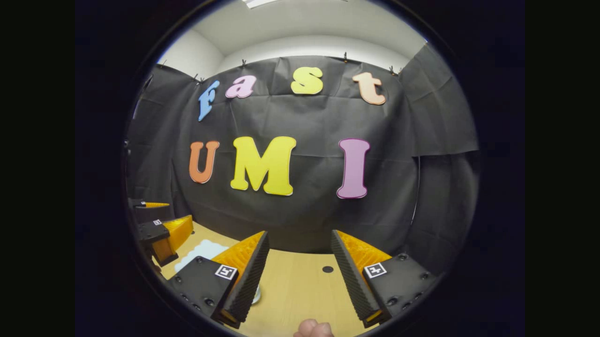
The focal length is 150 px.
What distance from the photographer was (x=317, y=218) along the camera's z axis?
77.8 centimetres

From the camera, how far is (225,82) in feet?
2.72

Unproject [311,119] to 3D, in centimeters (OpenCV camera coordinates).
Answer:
(7.3, -37.7, 74.7)

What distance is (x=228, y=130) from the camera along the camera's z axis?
83.2 cm

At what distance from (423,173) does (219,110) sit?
4.643ft

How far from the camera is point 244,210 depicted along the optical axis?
84.1 centimetres

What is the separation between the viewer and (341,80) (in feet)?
2.32

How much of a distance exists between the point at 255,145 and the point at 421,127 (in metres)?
1.00

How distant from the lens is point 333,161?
0.74 m

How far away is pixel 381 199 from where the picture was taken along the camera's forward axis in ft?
2.43

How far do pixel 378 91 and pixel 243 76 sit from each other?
918 millimetres

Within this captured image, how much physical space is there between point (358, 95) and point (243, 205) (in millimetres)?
983

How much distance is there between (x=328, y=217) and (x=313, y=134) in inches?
19.41

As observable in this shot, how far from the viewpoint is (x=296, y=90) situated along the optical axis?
74.3cm

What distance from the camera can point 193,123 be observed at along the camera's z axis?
35.97 inches

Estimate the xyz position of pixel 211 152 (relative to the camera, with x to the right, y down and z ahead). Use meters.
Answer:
(-0.547, -0.218, 0.860)

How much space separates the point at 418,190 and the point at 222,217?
1.27 m

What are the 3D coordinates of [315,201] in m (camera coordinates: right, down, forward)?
(0.090, 0.103, 0.763)
